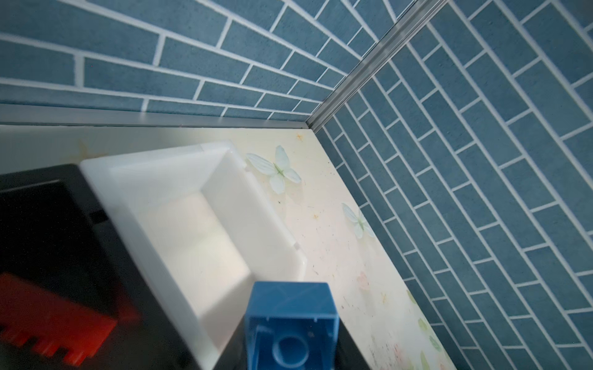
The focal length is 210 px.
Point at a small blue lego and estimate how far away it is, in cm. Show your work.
Pixel: (291, 314)
Opposite edges: (245, 325), (338, 325)
Apparent size = 338 − 245 = 93 px
Real size ≈ 3.2 cm
Distance from the camera = focal length × real size / apparent size = 210 × 3.2 / 93 = 7.2 cm
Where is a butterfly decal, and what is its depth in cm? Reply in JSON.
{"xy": [279, 170], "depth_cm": 37.6}
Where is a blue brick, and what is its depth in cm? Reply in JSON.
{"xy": [528, 236], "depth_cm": 40.3}
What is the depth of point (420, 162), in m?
0.479
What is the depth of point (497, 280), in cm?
44.7
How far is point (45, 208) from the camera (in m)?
0.125
